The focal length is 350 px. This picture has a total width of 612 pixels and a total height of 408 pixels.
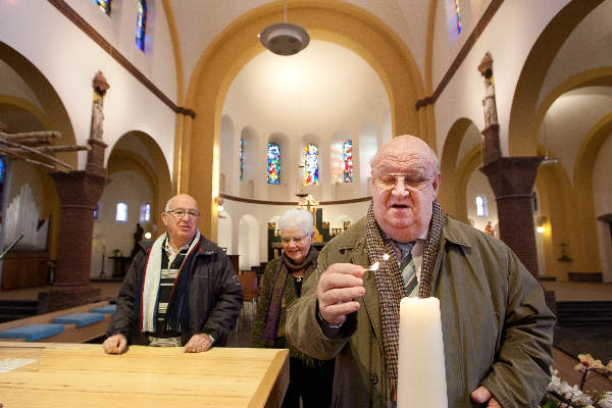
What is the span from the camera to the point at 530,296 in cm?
124

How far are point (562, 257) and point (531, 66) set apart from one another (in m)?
10.6

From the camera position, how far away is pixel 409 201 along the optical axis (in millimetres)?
1266

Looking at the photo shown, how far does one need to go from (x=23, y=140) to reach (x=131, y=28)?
18.8 feet

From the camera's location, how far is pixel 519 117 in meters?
5.86

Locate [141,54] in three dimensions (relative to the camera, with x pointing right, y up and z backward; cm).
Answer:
(-410, 372, -883)

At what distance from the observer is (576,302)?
22.9ft

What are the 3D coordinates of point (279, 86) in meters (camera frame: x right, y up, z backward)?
(-1.30, 5.89, -17.72)

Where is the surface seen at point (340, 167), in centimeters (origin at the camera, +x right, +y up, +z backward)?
(182, 193, -1889)

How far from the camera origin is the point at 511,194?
19.6 ft

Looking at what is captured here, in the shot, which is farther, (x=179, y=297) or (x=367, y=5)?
(x=367, y=5)

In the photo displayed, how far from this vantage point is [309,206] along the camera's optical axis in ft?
40.2

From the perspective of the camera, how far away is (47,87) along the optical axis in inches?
235

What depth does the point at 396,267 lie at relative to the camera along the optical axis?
1.29m

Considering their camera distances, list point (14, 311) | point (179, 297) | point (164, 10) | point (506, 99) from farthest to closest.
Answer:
point (164, 10)
point (14, 311)
point (506, 99)
point (179, 297)

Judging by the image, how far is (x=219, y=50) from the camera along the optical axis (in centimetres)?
1104

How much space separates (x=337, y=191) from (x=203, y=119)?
9255 mm

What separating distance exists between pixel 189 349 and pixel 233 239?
1421 cm

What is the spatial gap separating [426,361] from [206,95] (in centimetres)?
1136

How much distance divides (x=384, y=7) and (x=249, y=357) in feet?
36.2

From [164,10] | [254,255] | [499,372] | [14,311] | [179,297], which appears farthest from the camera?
[254,255]

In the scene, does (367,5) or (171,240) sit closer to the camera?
(171,240)
